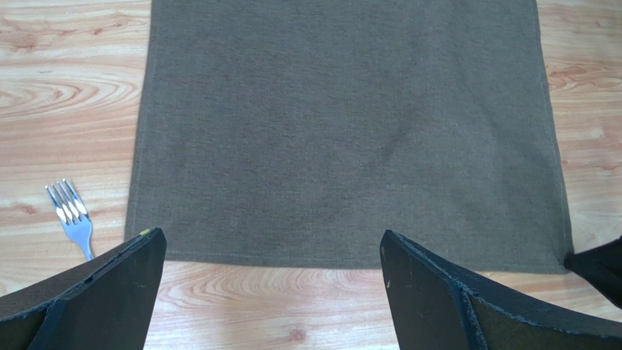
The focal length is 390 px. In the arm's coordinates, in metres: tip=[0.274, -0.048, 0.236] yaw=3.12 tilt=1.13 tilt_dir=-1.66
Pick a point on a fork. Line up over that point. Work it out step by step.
Fork: pixel (66, 200)
Going straight down, the gripper lands at: (239, 270)
Offset right in the image ≈ -0.162 m
Offset up in the image ≈ 0.060 m
Image right, in the arm's axes = (cos(yaw), sin(yaw)) = (cos(3.12), sin(3.12)) = (-1.000, 0.022)
Image up, in the arm's axes = (-sin(yaw), cos(yaw)) = (-0.022, -1.000)
Move = offset right × image right + offset up × image up = -0.162 × (-1.000, 0.022) + 0.060 × (-0.022, -1.000) = (0.161, -0.064) m
Goal = tip + move = (0.274, -0.048) + (0.161, -0.064) = (0.435, -0.112) m
Length of the move = √(0.161² + (-0.064)²) = 0.173 m
Lined up to begin with (within 0.02 m)? 0.173 ≥ 0.02, so no
